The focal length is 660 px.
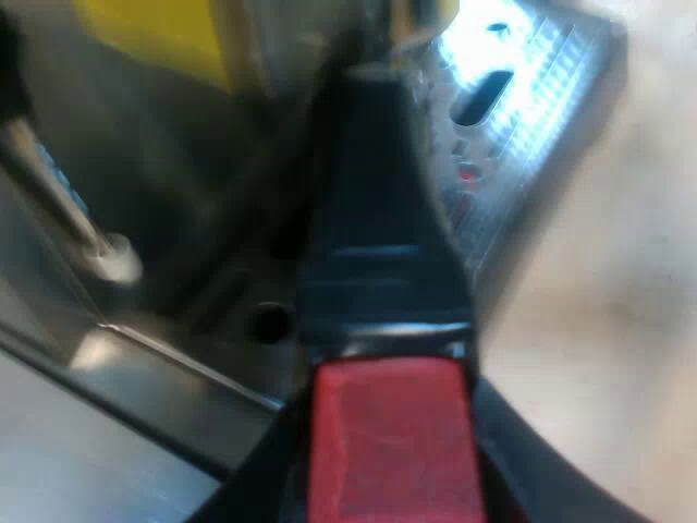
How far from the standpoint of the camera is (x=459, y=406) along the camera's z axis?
8.7 cm

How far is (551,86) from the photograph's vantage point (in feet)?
1.11

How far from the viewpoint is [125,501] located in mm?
227

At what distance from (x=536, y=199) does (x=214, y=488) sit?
0.25 metres

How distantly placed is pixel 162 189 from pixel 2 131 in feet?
0.27

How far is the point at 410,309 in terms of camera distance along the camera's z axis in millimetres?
93

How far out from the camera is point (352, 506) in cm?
7.9

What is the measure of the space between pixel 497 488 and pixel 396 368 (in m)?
0.02

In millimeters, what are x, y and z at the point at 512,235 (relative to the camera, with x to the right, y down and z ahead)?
(68, -19, 290)

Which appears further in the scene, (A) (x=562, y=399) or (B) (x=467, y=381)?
(A) (x=562, y=399)

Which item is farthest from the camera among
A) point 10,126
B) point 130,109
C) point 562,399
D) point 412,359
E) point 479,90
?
point 479,90

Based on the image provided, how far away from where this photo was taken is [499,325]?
0.32m

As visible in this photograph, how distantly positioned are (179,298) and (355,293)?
0.615 ft

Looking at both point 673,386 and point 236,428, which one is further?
point 673,386

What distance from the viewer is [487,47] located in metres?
0.36

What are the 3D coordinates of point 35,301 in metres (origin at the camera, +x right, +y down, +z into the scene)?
(-0.112, 0.008, 0.231)

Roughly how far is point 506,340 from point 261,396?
13.2 cm

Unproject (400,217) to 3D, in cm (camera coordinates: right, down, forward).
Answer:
(0.7, -1.0, 10.5)

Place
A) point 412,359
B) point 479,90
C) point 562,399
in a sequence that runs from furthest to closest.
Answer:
point 479,90 > point 562,399 > point 412,359

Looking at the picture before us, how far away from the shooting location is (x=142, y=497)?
22.8 centimetres

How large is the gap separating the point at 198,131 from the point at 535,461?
0.22m

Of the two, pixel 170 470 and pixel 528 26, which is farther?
pixel 528 26

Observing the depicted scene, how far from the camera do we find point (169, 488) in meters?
0.23
